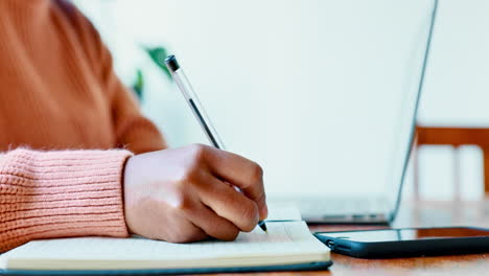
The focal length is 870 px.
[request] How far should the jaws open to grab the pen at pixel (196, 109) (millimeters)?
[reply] 8 mm
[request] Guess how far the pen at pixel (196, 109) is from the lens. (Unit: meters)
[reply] 0.61 m
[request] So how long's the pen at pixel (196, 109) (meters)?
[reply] 0.14 m
